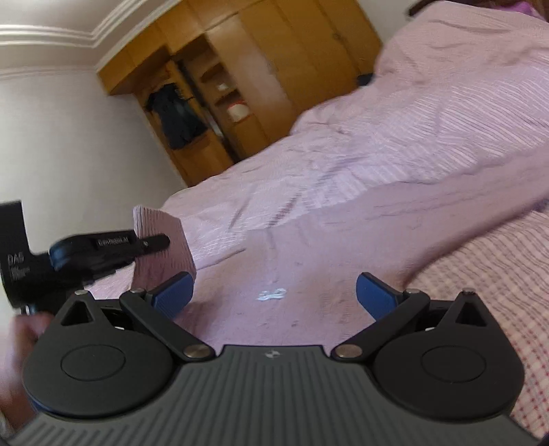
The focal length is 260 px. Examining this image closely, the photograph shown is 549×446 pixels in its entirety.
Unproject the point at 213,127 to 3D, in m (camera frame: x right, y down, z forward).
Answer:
(-0.900, -1.419, 3.272)

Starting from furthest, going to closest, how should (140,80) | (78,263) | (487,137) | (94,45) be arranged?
(140,80), (94,45), (487,137), (78,263)

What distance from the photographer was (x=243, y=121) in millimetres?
2896

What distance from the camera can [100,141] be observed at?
8.099 ft

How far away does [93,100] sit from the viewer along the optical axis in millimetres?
2455

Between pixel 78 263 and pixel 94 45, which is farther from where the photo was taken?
pixel 94 45

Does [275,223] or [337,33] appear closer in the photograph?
[275,223]

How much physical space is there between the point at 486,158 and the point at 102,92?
413.6 cm

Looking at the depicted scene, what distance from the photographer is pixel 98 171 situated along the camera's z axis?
7.708ft

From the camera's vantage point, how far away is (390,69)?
1.043 m

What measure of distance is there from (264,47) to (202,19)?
926mm

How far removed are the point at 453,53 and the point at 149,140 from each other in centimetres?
387.6

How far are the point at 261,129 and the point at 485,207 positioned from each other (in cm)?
291.3

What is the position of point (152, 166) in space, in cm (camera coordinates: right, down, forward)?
(-180.1, -90.2, 326.7)

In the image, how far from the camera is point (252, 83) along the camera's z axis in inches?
100.38

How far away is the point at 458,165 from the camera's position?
10.81 inches

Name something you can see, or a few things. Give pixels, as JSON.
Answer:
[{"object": "red-checked cloth", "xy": [498, 285]}, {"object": "flat pink cloth", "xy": [309, 261]}]

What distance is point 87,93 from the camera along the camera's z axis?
7.776ft
